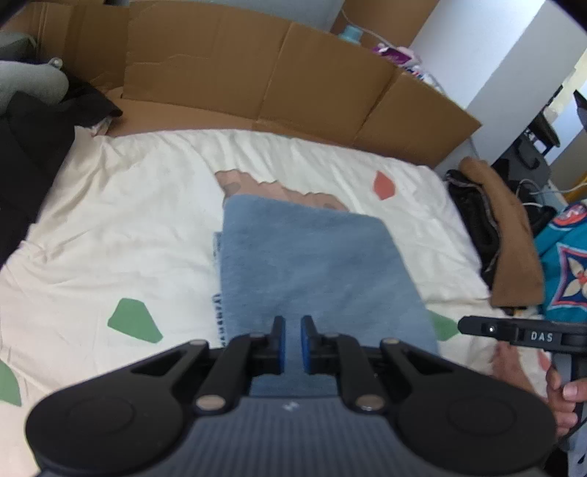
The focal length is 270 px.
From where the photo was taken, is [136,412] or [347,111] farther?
[347,111]

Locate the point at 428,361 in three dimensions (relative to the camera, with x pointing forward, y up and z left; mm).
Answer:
(75, -32, -41)

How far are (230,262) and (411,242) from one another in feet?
0.884

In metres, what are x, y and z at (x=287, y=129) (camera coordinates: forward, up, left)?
(0.456, 0.232, 0.016)

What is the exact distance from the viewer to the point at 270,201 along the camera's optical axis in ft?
0.820

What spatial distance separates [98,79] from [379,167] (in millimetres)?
554

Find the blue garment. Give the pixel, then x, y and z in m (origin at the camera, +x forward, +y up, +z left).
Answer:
(312, 272), at (0.231, -0.011, -0.013)

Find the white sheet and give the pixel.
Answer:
(110, 206)

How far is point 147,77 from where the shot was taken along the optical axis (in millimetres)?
357

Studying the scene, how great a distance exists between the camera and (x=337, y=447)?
4.5cm

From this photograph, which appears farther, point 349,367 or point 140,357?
point 140,357

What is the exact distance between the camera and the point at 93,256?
20.4 centimetres

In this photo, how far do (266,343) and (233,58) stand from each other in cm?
45.6

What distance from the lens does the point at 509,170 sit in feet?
2.305

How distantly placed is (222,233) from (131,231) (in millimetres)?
101

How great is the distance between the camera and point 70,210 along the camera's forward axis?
0.208 m

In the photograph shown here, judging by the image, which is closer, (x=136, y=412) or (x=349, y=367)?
(x=136, y=412)

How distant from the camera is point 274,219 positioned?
0.242 meters

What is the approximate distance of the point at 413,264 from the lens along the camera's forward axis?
0.348 metres
